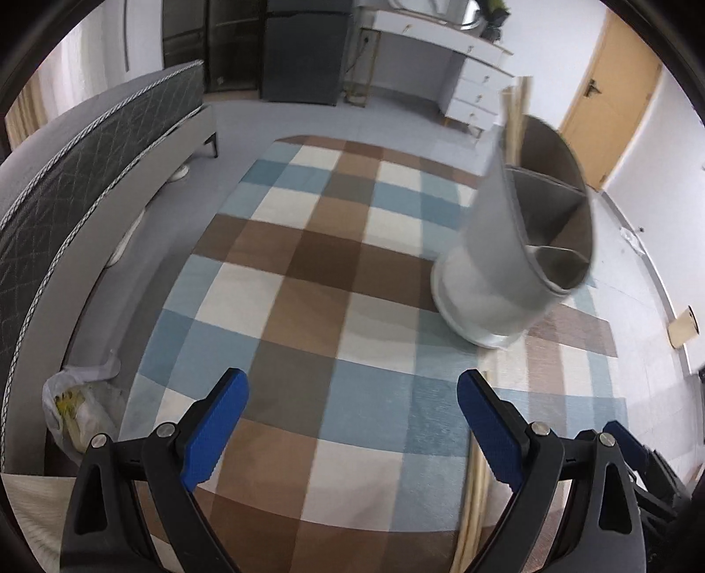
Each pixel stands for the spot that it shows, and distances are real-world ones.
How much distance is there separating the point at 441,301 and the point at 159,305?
649 millimetres

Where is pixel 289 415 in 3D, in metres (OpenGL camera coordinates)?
(-0.044, -0.082, -0.178)

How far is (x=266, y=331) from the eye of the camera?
8.27 inches

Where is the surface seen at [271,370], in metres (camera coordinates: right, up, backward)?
(-0.060, -0.053, -0.194)

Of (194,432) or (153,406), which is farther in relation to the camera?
(153,406)

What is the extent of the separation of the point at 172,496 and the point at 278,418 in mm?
141

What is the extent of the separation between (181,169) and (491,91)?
176.3 centimetres

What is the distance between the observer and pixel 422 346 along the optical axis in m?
0.223

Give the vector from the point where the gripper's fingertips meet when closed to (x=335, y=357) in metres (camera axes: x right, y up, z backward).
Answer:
(-0.012, -0.009, -0.077)

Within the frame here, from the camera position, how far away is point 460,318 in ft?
0.699

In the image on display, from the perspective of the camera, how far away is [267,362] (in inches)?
7.74

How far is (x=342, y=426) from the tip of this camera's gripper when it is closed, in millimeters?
74

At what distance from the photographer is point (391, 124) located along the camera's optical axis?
132.3 centimetres

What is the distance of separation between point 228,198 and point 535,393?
401mm

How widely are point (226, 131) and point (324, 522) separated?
1492 mm

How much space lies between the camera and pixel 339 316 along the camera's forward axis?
0.746 ft

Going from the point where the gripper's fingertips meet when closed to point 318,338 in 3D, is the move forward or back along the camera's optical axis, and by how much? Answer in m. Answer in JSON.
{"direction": "forward", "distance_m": 0.084}

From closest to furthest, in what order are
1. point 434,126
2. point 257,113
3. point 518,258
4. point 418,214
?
point 518,258, point 418,214, point 257,113, point 434,126

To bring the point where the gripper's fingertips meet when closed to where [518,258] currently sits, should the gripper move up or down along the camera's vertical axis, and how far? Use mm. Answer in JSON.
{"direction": "up", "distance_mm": 60}

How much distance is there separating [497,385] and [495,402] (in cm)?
15.9

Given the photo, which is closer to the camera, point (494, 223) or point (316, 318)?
point (494, 223)

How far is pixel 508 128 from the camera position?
0.119 meters

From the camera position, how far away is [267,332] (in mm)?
210

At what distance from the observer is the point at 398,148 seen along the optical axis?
1.147 m

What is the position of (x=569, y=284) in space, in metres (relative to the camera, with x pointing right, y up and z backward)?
(0.165, 0.012, -0.157)

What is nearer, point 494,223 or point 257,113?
point 494,223

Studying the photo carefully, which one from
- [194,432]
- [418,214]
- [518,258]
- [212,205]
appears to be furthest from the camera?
[212,205]
